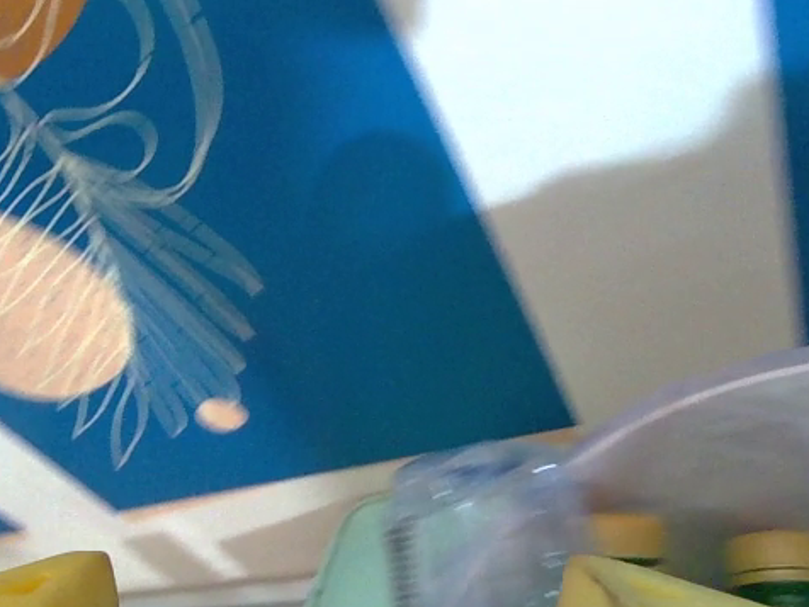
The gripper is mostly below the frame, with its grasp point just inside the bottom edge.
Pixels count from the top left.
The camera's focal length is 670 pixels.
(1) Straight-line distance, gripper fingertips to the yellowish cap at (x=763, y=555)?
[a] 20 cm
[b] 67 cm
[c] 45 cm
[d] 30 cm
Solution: [a] 20 cm
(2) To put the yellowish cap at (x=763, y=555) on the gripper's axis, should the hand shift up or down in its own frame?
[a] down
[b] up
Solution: [a] down
